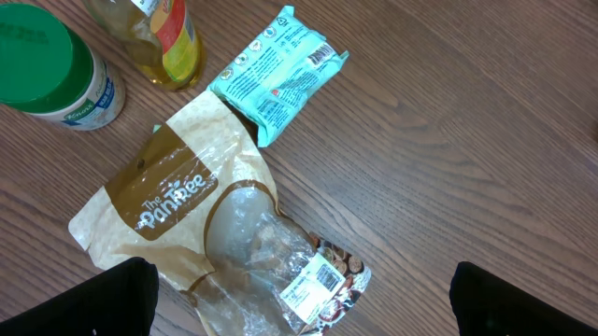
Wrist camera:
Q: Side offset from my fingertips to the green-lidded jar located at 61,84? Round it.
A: left 15 centimeters
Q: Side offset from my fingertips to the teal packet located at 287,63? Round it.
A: left 1 centimeter
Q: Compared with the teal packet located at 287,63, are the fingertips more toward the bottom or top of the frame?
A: bottom
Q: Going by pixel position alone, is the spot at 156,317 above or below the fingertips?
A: below
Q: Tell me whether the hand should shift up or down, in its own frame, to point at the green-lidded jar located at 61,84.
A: up
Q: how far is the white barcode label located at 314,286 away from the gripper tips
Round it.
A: 17 centimeters
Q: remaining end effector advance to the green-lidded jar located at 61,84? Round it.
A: 13 centimeters
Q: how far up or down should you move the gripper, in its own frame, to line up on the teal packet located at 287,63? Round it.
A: up 4 centimeters
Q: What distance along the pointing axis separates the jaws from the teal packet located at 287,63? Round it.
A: 22 centimeters
